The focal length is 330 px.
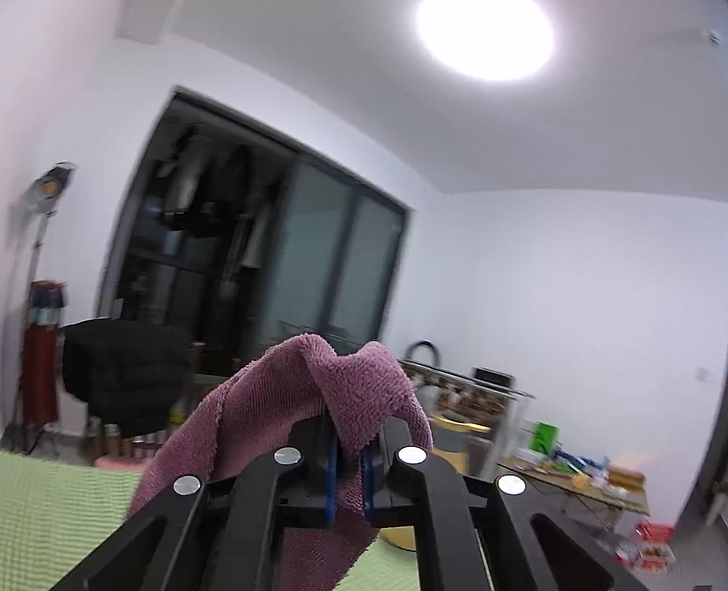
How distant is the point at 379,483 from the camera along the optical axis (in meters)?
0.07

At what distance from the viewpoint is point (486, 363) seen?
257.4 centimetres

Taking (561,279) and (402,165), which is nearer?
(561,279)

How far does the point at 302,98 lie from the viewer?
6.803 feet

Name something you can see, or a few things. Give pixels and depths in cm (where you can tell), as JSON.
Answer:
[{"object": "purple towel", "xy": [297, 415], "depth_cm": 9.8}, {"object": "green table", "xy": [7, 511]}]

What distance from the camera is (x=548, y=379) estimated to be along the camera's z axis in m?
2.17

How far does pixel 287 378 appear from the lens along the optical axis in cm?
9.9

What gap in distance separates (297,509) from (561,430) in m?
2.61

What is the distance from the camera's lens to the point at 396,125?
2300mm

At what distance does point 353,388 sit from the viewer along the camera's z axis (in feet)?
0.29

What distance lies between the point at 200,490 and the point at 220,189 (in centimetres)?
281.5

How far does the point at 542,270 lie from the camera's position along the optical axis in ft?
7.95

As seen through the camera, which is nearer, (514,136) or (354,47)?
(354,47)

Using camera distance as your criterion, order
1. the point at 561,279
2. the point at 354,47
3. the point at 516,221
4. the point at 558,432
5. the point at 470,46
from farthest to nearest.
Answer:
the point at 516,221 > the point at 561,279 > the point at 558,432 > the point at 354,47 > the point at 470,46

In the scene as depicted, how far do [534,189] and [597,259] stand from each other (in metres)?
0.89

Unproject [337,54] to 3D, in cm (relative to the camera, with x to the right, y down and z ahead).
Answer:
(-14.1, -148.8, 160.6)

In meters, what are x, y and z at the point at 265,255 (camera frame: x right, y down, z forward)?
(-0.678, -0.280, 2.172)

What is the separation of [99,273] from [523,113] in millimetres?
2723
